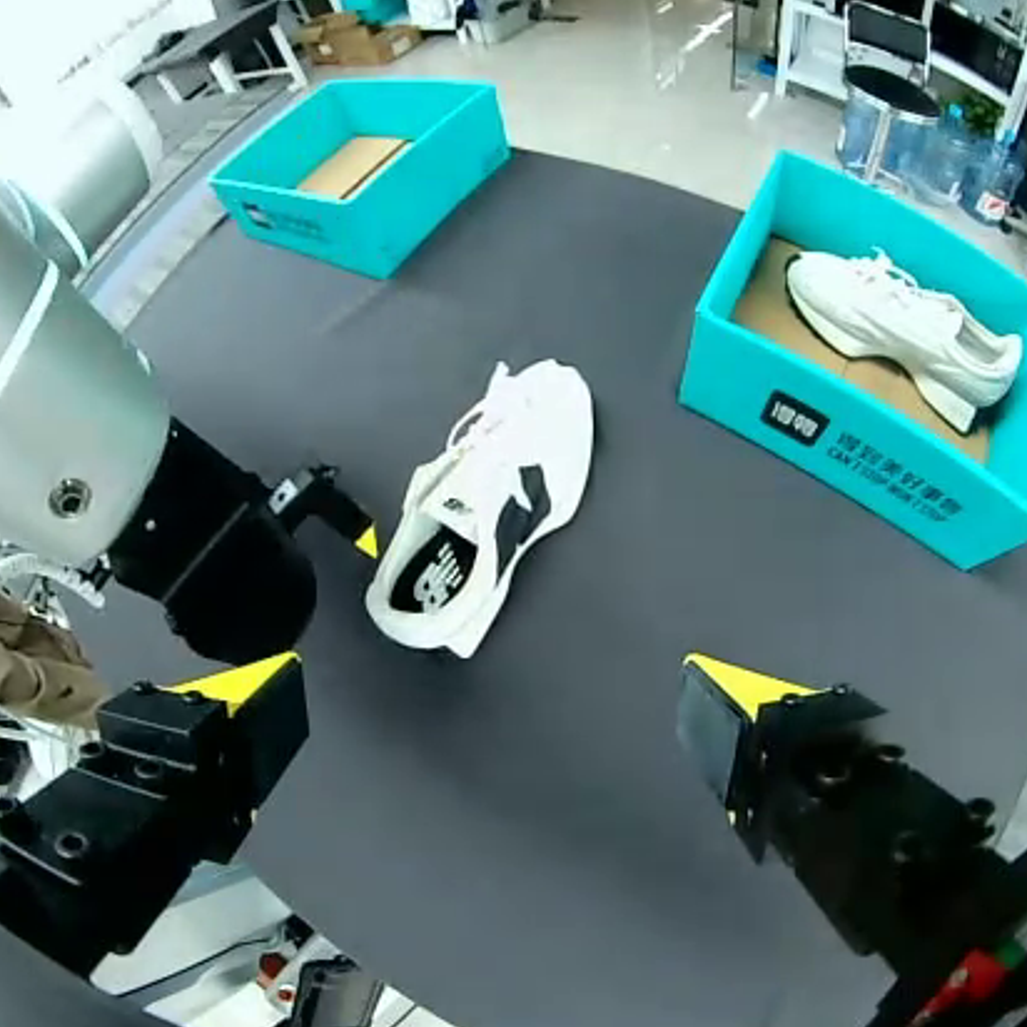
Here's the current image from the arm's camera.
How far from the camera would you say the teal shoebox @ (x=365, y=233) is? [metres] Tell me briefly.
It's 0.565 metres away.
Is the white shoe @ (x=509, y=477) small enough across to fit a 0.082 metres opening? Answer yes or no.
No
